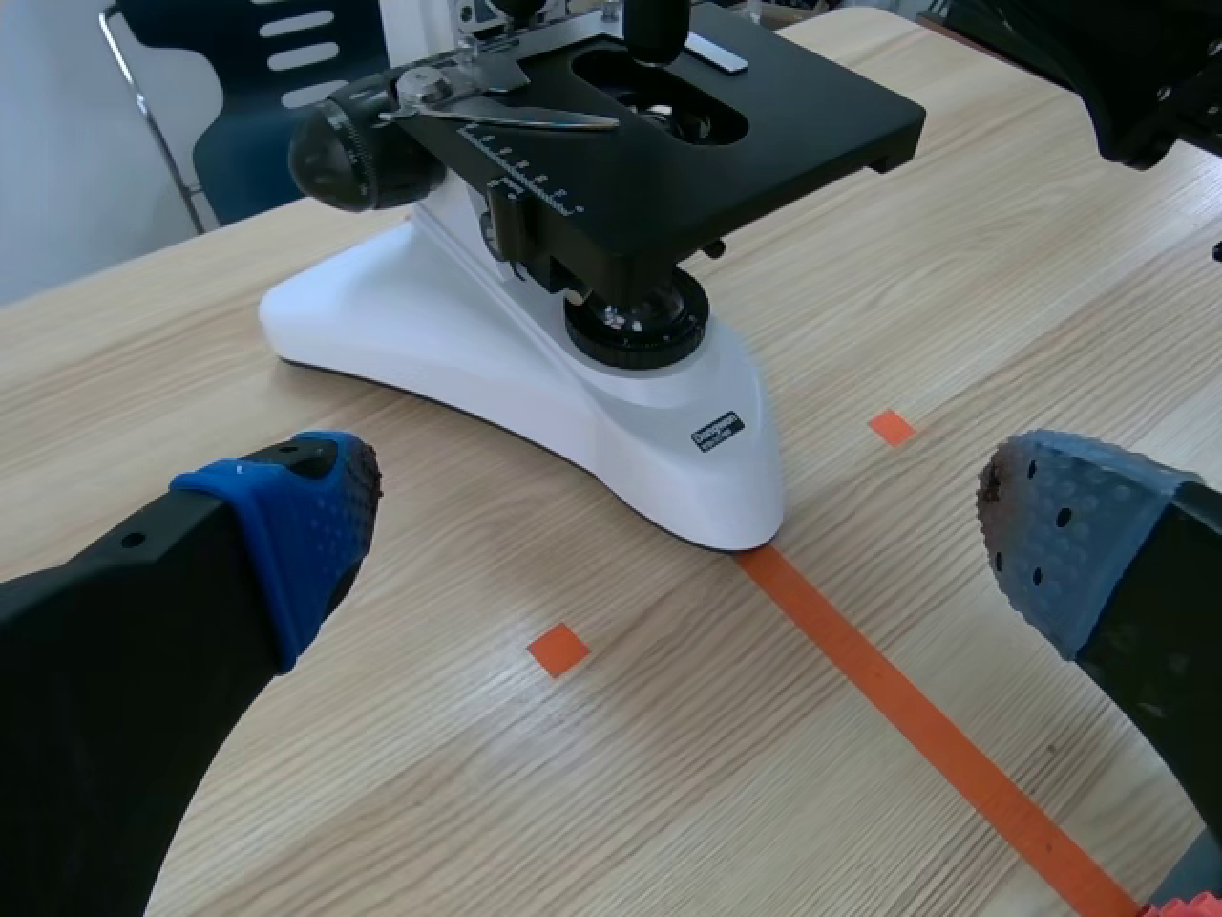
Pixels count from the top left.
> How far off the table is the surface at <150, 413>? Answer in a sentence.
It's 0 mm up.
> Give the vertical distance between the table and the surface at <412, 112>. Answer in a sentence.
It's 171 mm up.
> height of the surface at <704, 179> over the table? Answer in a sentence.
It's 178 mm up.
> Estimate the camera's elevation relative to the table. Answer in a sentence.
The camera is at 304 mm.
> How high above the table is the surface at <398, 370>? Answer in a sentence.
Its height is 32 mm.
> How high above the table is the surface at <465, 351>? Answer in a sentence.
Its height is 55 mm.
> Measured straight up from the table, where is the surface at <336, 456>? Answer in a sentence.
It's 222 mm up.
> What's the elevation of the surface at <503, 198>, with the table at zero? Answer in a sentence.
Its height is 175 mm.
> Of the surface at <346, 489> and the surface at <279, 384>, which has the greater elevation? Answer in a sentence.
It's the surface at <346, 489>.
